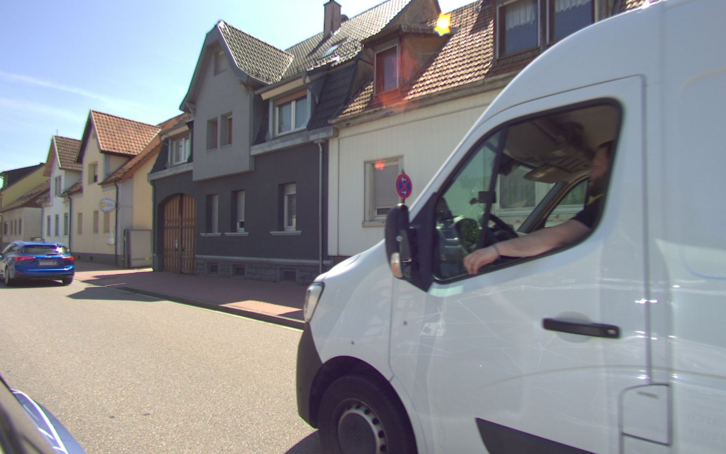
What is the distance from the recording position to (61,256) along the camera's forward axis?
12592mm

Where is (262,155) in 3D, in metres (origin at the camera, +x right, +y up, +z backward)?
(-3.41, 2.35, -13.26)

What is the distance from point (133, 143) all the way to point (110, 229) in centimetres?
594

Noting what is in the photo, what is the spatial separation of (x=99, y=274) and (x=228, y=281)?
9273 mm

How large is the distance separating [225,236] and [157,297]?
412 cm

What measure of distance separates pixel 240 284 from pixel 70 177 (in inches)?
966

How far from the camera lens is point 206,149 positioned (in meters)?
15.3

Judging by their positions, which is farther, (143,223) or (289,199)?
(143,223)

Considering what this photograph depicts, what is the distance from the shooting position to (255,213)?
13.5m

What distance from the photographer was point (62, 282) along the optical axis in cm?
1325

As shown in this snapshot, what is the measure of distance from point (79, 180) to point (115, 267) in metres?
12.5

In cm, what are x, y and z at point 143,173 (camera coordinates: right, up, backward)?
(-1245, 294, -2210)

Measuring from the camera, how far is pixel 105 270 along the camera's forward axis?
20.5 metres

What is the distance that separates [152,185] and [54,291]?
11.5m

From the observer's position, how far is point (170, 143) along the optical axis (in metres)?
18.1

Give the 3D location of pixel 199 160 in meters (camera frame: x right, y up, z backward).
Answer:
(-6.54, 2.57, -15.59)

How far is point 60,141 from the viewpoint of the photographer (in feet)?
97.6

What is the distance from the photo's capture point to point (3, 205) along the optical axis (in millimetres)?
44676

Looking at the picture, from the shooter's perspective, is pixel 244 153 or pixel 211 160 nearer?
pixel 244 153

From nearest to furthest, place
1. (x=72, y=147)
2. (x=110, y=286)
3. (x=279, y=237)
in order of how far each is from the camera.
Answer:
(x=279, y=237) < (x=110, y=286) < (x=72, y=147)

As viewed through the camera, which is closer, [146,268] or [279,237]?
[279,237]

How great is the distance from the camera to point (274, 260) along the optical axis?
41.5 ft

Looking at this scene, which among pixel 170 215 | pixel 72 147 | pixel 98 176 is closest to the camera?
pixel 170 215
